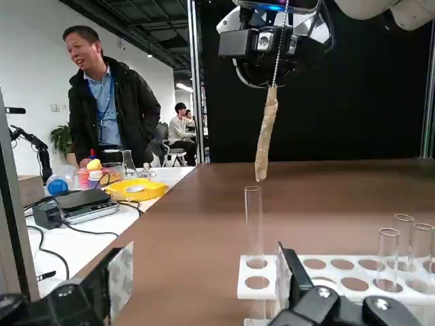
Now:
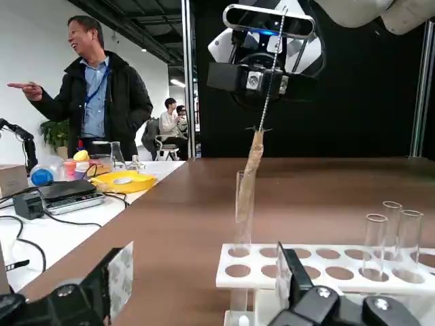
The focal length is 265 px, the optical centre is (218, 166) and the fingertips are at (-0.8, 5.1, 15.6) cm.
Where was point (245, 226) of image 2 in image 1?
[257, 235]
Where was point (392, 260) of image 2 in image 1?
[405, 270]
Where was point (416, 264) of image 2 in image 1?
[430, 275]
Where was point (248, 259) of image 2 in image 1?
[266, 271]
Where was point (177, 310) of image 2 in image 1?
[197, 319]
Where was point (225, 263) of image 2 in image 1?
[244, 275]
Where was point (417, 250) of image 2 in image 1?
[430, 260]
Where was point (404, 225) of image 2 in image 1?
[416, 235]
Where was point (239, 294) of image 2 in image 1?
[257, 303]
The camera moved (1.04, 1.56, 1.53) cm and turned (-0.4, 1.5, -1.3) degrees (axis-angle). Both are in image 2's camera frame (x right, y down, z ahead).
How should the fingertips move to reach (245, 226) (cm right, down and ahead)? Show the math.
Match in image 1: (257, 235)
Lens distortion: small, but there's too little parallax to triangulate reliably
Depth ~ 27.6 cm
Right of the camera = (x - centre x) * depth / focal length = (245 - 218) * 27.6 / 265 = 2.8 cm
Down from the camera = (y - centre y) * depth / focal length = (226 - 166) * 27.6 / 265 = 6.2 cm
Offset = (right, down, depth) - fingertips = (2.8, 6.2, 27.6) - (-0.8, 5.1, 15.6) = (3.6, 1.1, 12.0) cm
Between the fingers? no
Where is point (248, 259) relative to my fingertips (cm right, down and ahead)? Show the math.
Match in image 1: (266, 271)
Lens distortion: small
Without the rotation = (266, 271) rotated by (0.4, -1.5, 1.3) degrees = (256, 269)
Parallax in y = 269 - 259 = 10 px
Pixels from centre = 269 - 166 = 103 px
Depth = (focal length * move down - pixels from centre * move ahead) / parallax = (265 * 1.56 - 103 * 1.53) / 10 = (413.4 - 157.59) / 10 = 255.81 / 10 = 25.6 cm
Right of the camera = (x - centre x) * depth / focal length = (248 - 218) * 25.6 / 265 = 2.9 cm
Down from the camera = (y - centre y) * depth / focal length = (259 - 166) * 25.6 / 265 = 9.0 cm
Offset = (right, down, depth) - fingertips = (2.9, 9.0, 25.6) - (-0.8, 5.1, 15.6) = (3.7, 3.9, 10.0) cm
Between the fingers? no
